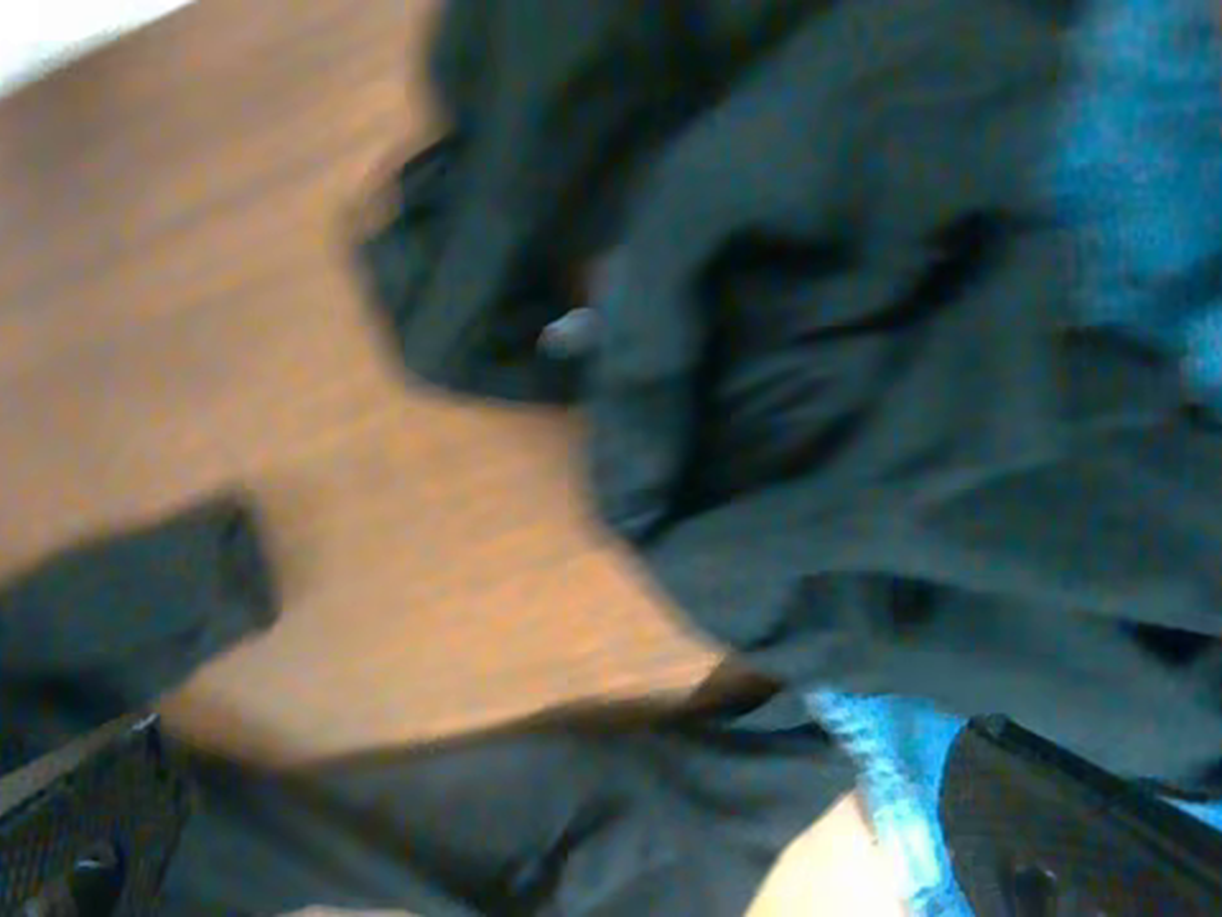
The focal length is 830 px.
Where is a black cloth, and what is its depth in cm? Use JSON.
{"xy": [920, 485], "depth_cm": 24.1}
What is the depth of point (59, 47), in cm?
42.3
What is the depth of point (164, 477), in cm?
43.1
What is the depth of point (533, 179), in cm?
32.8
